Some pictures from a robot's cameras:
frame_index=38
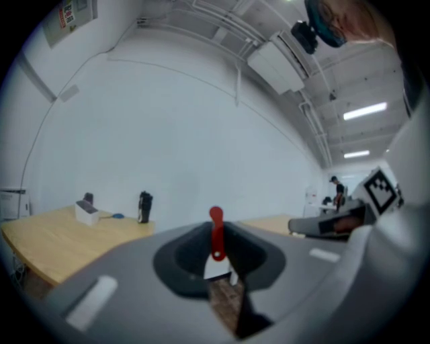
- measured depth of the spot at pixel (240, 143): 107 centimetres.
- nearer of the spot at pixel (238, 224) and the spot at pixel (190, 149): The spot at pixel (238, 224).
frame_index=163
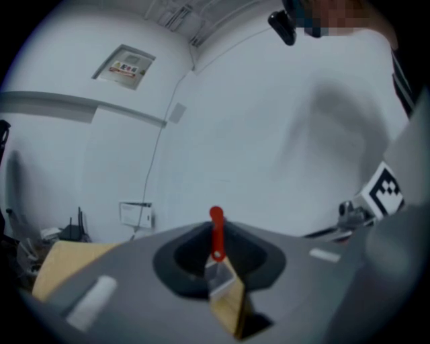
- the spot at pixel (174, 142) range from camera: 89 centimetres.
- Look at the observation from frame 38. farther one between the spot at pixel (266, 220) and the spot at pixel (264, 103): The spot at pixel (264, 103).
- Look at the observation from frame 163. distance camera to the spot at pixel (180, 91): 86 centimetres.
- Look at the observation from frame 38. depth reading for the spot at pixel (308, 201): 208 centimetres.
